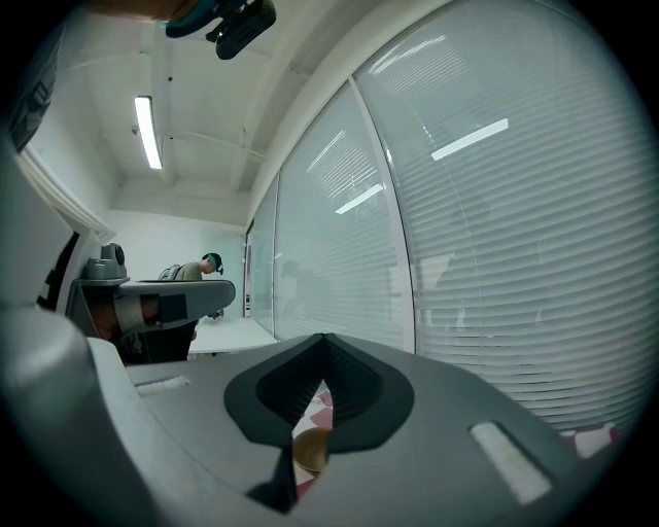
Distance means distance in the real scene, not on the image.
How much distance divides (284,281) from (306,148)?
95.4 cm

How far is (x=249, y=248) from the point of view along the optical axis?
279.1 cm

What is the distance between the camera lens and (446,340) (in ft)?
0.93

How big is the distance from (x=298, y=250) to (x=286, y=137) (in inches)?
52.03

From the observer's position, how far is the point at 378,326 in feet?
1.42

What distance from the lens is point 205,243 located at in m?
2.47

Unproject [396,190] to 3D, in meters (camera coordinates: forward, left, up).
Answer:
(0.422, -0.206, 0.204)

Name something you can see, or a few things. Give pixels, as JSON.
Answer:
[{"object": "bowl", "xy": [310, 450]}]

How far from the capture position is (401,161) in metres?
0.41

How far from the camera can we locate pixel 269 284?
1273mm

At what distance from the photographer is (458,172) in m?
0.28

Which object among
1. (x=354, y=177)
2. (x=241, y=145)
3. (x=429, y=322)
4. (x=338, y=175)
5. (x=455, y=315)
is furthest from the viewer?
(x=241, y=145)

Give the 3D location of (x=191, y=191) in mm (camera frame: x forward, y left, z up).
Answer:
(2452, 2839, 1391)

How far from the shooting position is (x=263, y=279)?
4.812ft

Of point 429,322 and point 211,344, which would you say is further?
point 211,344

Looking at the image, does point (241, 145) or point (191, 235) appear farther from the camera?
point (191, 235)

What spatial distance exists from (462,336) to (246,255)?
3170 mm

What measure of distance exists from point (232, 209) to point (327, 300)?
3301mm
